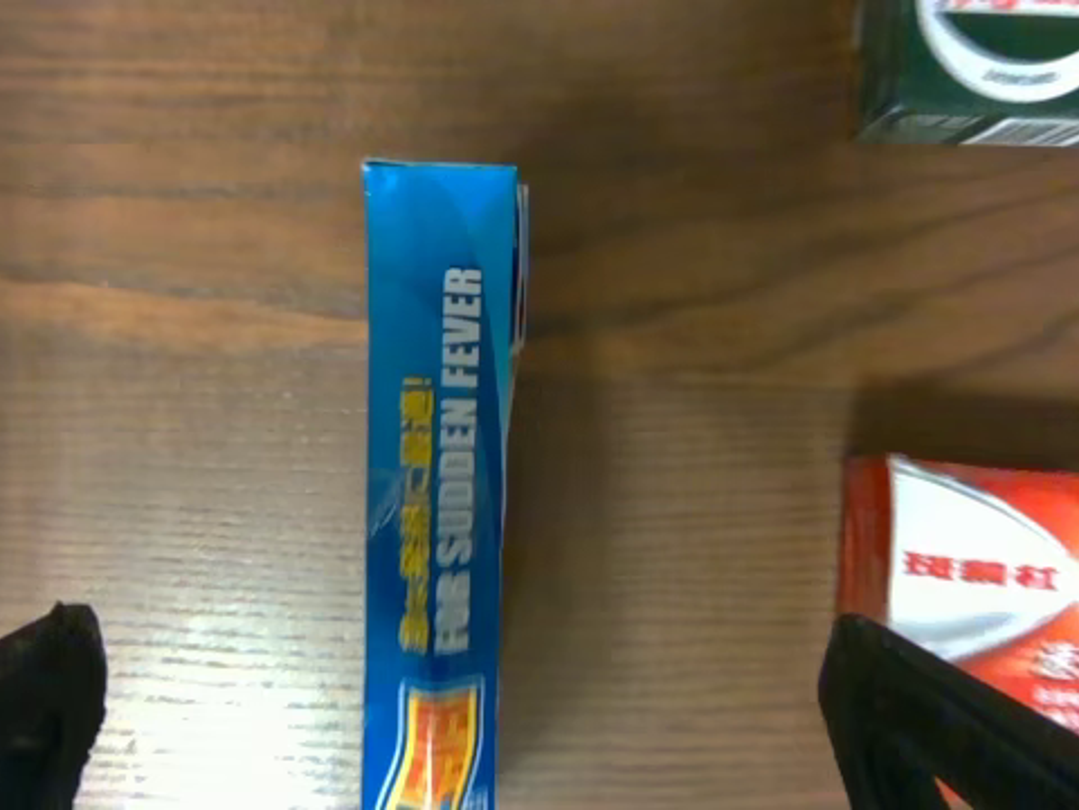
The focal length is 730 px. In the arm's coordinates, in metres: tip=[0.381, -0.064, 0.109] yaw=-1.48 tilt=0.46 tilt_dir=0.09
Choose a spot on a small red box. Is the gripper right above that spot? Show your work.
Small red box: pixel (1003, 561)
Spot straight below the gripper: (460, 634)
Gap right in the picture ≈ 0.134 m
Gap up in the picture ≈ -0.002 m
Picture right, in the arm's axes = (cos(yaw), sin(yaw)) = (cos(-1.48), sin(-1.48)) = (0.091, -0.996)
Picture up, in the arm's axes = (-sin(yaw), cos(yaw)) = (0.996, 0.091)
Move = gap right × picture right + gap up × picture up = 0.134 × (0.091, -0.996) + (-0.002) × (0.996, 0.091) = (0.010, -0.134) m
New position = tip + move = (0.381, -0.064) + (0.010, -0.134) = (0.391, -0.198) m
Length of the move = √(0.010² + (-0.134)²) = 0.134 m
Lined up (within 0.02 m)? 0.134 ≥ 0.02, so no
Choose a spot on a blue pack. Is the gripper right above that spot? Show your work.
Blue pack: pixel (446, 210)
Spot straight below the gripper: (460, 634)
Gap right in the picture ≈ -0.002 m
Gap up in the picture ≈ 0.065 m
Picture right, in the arm's axes = (cos(yaw), sin(yaw)) = (cos(-1.48), sin(-1.48)) = (0.091, -0.996)
Picture up, in the arm's axes = (-sin(yaw), cos(yaw)) = (0.996, 0.091)
Move = gap right × picture right + gap up × picture up = -0.002 × (0.091, -0.996) + 0.065 × (0.996, 0.091) = (0.065, 0.008) m
New position = tip + move = (0.381, -0.064) + (0.065, 0.008) = (0.446, -0.056) m
Length of the move = √(0.065² + 0.008²) = 0.065 m
Lined up (within 0.02 m)? 0.065 ≥ 0.02, so no
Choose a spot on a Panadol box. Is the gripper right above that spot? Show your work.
Panadol box: pixel (990, 70)
Spot straight below the gripper: (460, 634)
Gap right in the picture ≈ 0.138 m
Gap up in the picture ≈ 0.124 m
Picture right, in the arm's axes = (cos(yaw), sin(yaw)) = (cos(-1.48), sin(-1.48)) = (0.091, -0.996)
Picture up, in the arm's axes = (-sin(yaw), cos(yaw)) = (0.996, 0.091)
Move = gap right × picture right + gap up × picture up = 0.138 × (0.091, -0.996) + 0.124 × (0.996, 0.091) = (0.136, -0.126) m
New position = tip + move = (0.381, -0.064) + (0.136, -0.126) = (0.517, -0.190) m
Length of the move = √(0.136² + (-0.126)²) = 0.185 m
Lined up (within 0.02 m)? 0.185 ≥ 0.02, so no
